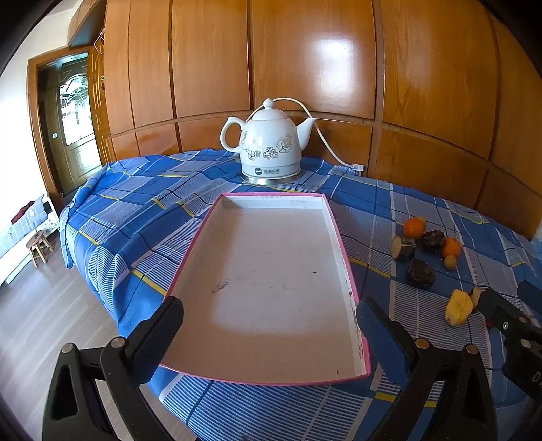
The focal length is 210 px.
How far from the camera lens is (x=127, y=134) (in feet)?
2.977

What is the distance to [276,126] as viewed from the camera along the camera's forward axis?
0.409 metres

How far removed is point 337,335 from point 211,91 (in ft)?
2.589

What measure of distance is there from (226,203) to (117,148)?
125.7cm

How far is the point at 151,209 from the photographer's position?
0.384 metres

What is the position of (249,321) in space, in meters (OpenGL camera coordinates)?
(-0.019, -0.085, -0.196)

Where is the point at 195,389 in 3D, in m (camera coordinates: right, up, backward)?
(-0.067, -0.139, -0.143)

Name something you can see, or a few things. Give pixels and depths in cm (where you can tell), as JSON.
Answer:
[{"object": "white floral electric kettle", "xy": [269, 149], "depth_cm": 42.2}, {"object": "shallow pink-edged tray", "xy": [334, 217]}]

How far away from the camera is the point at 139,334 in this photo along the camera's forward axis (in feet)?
0.222

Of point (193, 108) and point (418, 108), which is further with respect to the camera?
point (193, 108)

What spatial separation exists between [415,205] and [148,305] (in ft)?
1.811

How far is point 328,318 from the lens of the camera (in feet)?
0.642

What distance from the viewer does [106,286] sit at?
241 mm

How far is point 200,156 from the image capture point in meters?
0.719

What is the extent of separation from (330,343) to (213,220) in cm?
24.8

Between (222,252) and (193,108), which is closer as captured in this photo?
(222,252)

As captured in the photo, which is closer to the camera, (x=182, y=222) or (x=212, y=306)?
(x=212, y=306)

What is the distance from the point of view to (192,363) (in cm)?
15.7
